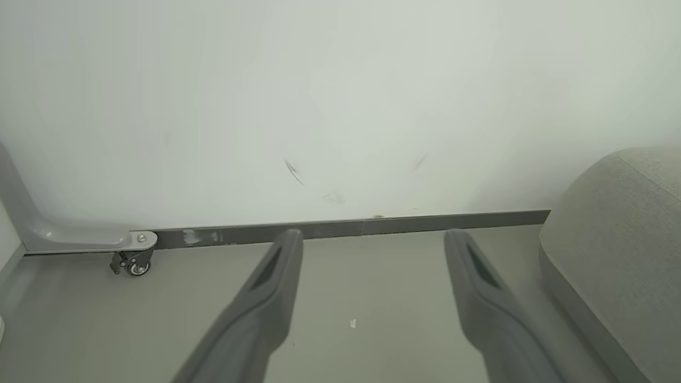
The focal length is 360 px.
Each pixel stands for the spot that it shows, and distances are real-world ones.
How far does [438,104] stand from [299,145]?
269 millimetres

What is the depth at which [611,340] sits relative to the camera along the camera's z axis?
51.8 centimetres

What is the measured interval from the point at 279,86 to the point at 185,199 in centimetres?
27.9

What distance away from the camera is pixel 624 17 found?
1.965 feet

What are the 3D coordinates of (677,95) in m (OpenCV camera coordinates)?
(0.769, -0.222, 0.721)

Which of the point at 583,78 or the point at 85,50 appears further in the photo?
the point at 583,78

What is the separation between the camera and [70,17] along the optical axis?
1.638 ft

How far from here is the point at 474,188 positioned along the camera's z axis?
801mm

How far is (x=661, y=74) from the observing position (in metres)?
0.683

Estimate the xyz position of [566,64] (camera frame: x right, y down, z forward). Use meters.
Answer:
(0.435, -0.246, 0.645)

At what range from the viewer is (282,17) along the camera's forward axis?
538 mm

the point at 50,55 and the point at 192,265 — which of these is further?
the point at 192,265

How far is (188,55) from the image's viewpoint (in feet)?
1.804

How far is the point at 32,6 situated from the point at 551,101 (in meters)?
0.859

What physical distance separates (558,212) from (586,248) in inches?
3.70

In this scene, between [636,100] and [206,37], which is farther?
[636,100]

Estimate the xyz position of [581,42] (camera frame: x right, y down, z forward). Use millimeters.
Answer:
(451, -281, 621)

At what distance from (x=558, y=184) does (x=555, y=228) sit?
265 mm

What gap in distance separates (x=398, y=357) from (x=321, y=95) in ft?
1.489

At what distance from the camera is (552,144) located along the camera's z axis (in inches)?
29.83

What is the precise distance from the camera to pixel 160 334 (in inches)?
23.32
